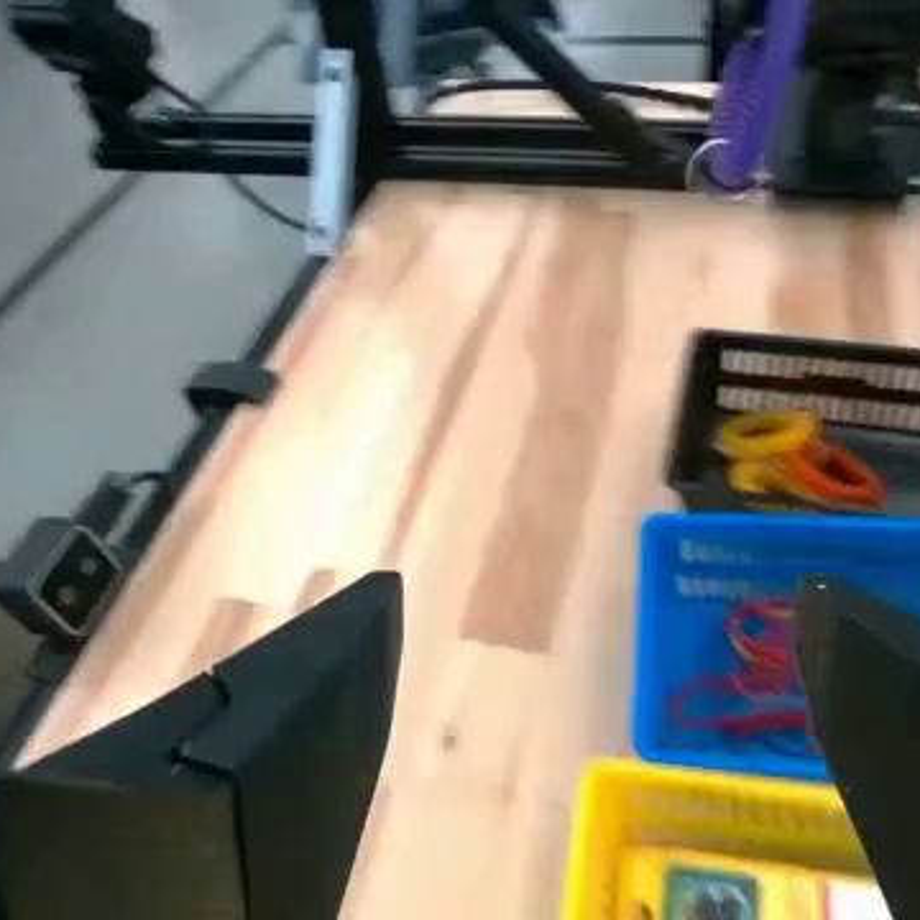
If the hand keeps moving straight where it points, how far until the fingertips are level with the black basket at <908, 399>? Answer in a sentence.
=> The remaining forward travel before the fingers are even with the black basket at <908, 399> is 0.33m.
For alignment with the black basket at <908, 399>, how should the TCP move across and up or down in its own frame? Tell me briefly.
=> Go 0.19m to the right and 0.07m down.
